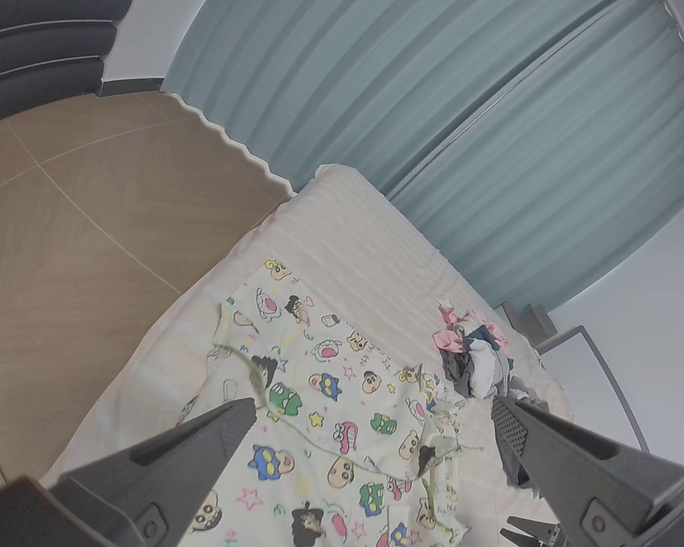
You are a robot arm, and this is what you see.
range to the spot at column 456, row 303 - 0.988 m
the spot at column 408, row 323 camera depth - 0.648 m
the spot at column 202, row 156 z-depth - 1.195 m
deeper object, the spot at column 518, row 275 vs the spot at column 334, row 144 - The spot at column 518, row 275
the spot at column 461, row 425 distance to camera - 0.510 m
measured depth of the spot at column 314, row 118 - 1.304 m
